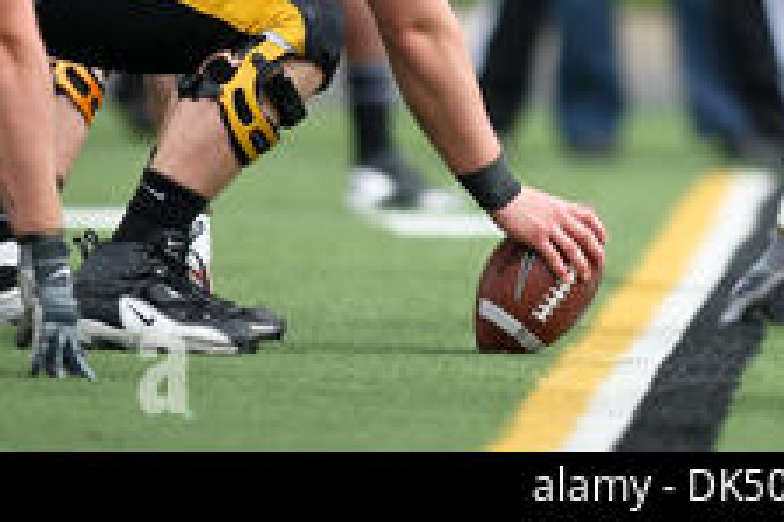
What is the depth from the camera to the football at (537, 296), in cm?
1124.2
